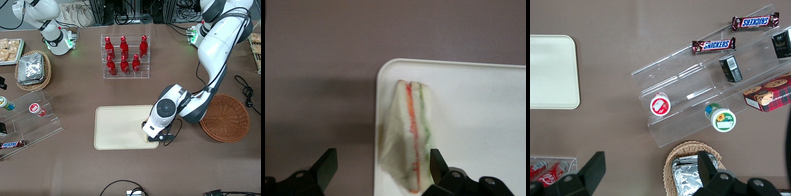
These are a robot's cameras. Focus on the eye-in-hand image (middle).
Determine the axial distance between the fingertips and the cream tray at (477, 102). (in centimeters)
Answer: 9.9
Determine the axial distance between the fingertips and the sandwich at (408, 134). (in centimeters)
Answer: 2.6
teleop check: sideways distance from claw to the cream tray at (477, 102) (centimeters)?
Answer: 14.5 right
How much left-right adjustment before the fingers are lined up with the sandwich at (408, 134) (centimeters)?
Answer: 2.7 right
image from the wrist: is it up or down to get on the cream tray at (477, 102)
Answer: up
